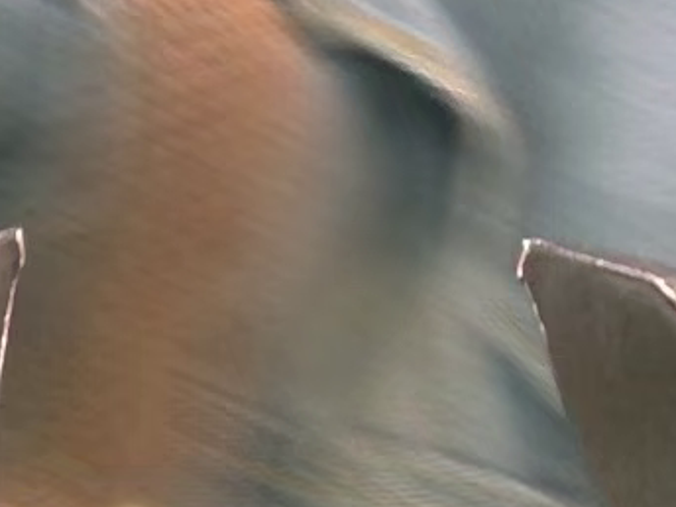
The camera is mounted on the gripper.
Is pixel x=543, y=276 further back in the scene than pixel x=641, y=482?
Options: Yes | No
Yes
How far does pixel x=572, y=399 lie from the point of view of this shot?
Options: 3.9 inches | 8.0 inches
3.9 inches
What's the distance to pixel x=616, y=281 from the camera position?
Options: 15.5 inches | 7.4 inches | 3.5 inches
3.5 inches
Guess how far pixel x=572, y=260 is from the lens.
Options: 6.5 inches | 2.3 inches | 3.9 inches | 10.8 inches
3.9 inches
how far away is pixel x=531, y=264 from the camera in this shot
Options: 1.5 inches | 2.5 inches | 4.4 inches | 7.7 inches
4.4 inches
